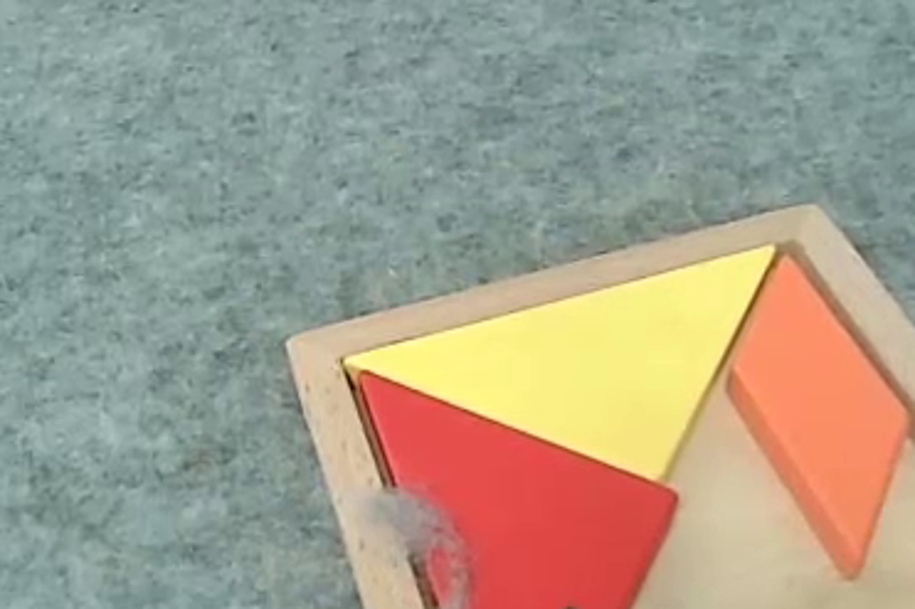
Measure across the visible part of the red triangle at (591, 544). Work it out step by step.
True size: about 3.9 cm
Edges: (472, 586), (673, 516)
Size in the image = sqrt((673 - 472)^2 + (586 - 516)^2) = 213 px
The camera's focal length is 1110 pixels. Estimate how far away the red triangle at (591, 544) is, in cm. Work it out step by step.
Distance from the camera = focal length * true size / size in the image = 1110 * 3.9 / 213 = 20.3 cm
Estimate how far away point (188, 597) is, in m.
0.212
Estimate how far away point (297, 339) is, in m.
0.236
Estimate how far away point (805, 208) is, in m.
0.245
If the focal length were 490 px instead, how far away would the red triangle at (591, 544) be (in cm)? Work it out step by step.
Distance from the camera = focal length * true size / size in the image = 490 * 3.9 / 213 = 9.0 cm
